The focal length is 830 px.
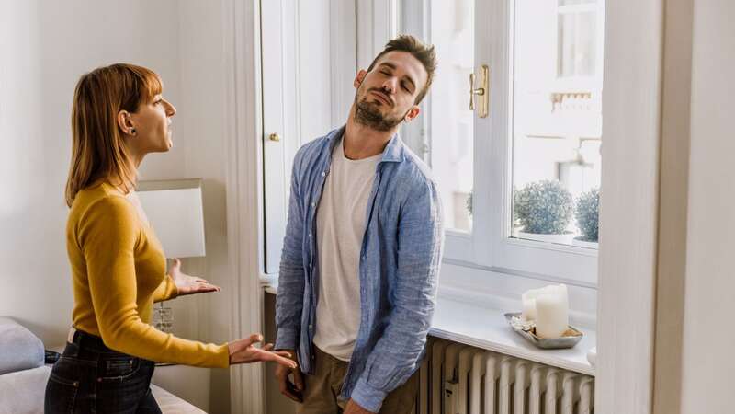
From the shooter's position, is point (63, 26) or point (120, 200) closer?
point (120, 200)

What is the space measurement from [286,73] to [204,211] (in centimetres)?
57

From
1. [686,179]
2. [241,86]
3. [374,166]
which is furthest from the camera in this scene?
[241,86]

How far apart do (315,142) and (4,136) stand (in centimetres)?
112

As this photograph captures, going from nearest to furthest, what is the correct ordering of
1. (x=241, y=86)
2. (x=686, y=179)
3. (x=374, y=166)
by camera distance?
(x=686, y=179), (x=374, y=166), (x=241, y=86)

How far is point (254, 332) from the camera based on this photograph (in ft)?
8.91

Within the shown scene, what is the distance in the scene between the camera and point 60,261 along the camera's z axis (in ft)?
9.19

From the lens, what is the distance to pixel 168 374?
279 cm

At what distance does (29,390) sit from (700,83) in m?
1.93

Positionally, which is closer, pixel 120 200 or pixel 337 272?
pixel 120 200

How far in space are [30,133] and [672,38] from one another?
2.06m

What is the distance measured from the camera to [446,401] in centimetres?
232

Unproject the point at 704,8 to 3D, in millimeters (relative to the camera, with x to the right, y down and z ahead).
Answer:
(602, -354, 1477)

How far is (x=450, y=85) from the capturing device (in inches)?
102

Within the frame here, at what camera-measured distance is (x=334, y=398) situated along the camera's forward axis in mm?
2227

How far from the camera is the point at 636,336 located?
163 cm

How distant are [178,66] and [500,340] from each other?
5.27 ft

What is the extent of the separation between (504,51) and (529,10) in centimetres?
13

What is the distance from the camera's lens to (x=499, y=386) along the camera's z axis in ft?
7.35

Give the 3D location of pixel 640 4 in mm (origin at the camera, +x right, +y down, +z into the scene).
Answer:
(520, -386, 1572)

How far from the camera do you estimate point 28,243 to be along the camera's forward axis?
274cm

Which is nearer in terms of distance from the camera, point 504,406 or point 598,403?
point 598,403

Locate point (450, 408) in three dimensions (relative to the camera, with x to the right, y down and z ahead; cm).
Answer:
(23, 56, 231)
